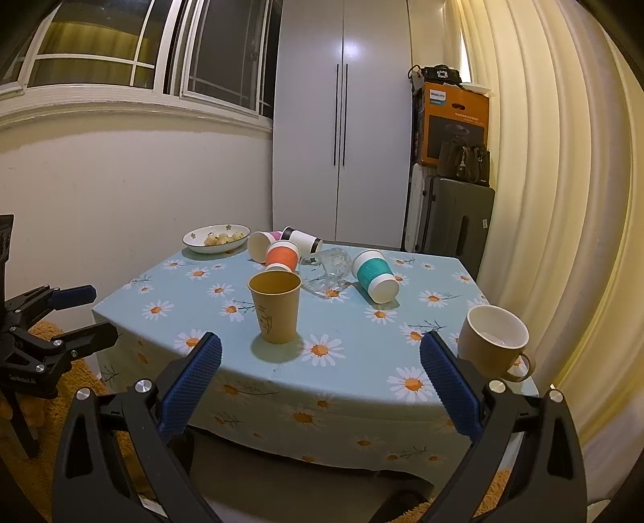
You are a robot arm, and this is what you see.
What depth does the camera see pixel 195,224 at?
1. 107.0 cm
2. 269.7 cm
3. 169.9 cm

1

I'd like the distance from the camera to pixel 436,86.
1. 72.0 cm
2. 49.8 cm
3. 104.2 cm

3

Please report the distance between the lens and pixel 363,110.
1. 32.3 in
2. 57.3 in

2

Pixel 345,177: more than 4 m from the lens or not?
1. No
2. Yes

1

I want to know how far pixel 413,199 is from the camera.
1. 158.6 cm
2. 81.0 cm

1

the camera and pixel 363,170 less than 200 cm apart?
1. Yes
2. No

1

